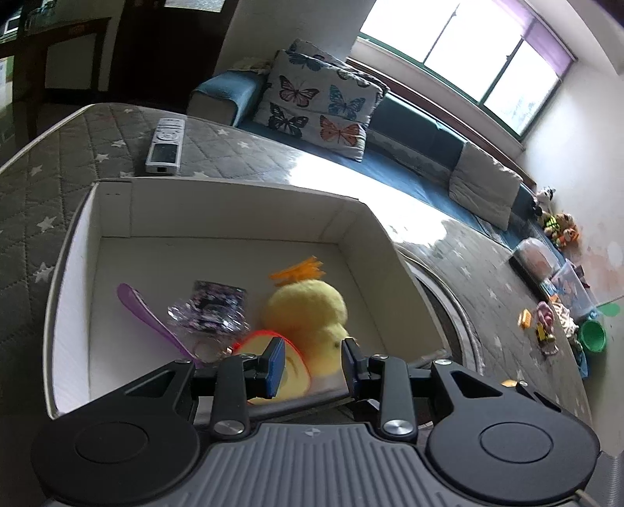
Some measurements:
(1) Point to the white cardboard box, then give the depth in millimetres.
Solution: x=74, y=250, 143 mm
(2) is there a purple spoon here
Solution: Yes
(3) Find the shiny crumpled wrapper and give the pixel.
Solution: x=215, y=312
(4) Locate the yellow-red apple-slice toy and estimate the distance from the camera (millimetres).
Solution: x=293, y=371, 190 mm
